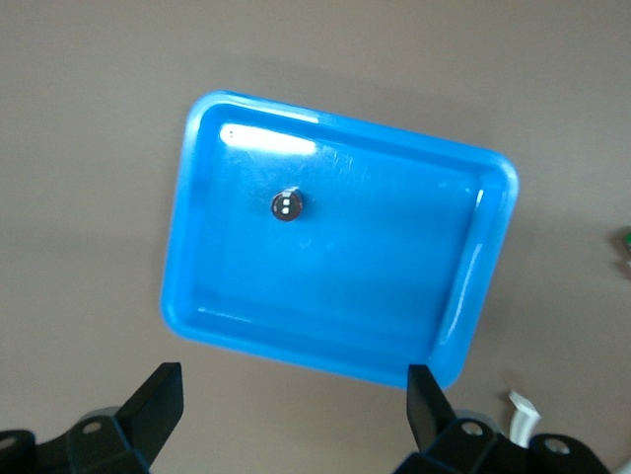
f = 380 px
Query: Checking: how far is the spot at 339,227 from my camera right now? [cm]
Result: About 41.9 cm from the camera.
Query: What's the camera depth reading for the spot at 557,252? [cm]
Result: It's about 41.3 cm away.
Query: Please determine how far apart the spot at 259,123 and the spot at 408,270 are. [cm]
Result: I get 22.5 cm.
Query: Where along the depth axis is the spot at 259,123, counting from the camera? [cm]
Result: Looks like 39.8 cm.
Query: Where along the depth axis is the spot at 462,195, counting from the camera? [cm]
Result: The camera is 40.7 cm from the spot at 462,195.
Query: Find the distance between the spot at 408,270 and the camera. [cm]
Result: The depth is 42.4 cm.
